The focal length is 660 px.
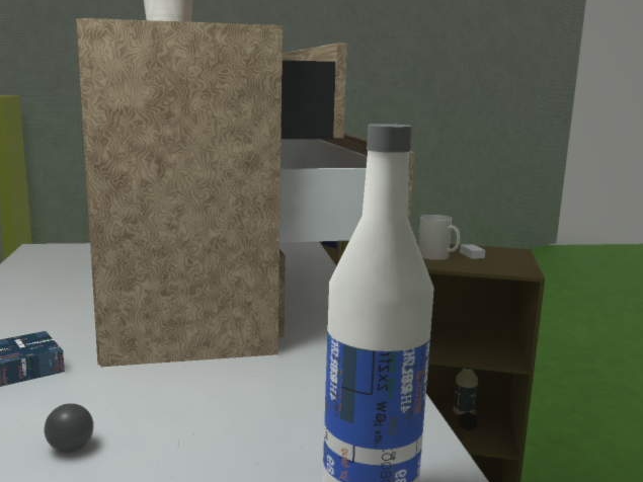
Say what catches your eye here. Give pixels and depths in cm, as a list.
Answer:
- box (14, 359): 70.7 cm
- bottle (378, 354): 45.7 cm
- ball (69, 427): 56.7 cm

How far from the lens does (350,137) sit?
3.375ft

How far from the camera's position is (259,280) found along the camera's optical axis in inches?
30.97

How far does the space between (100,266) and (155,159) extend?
5.38 inches

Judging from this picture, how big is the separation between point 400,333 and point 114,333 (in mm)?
424

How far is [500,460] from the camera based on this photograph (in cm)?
221.0

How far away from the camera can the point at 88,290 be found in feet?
3.40

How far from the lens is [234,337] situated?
795 mm

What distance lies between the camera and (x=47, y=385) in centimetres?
71.1

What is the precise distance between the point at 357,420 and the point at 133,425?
0.888ft

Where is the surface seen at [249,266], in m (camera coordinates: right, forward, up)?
(-0.085, 0.779, -0.031)

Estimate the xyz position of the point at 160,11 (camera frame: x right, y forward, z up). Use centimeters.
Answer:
(-19.4, 79.3, 27.7)

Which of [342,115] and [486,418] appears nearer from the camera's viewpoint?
[342,115]

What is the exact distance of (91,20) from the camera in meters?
0.68

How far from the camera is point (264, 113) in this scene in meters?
0.74

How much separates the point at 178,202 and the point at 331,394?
343mm

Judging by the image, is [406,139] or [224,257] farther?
[224,257]
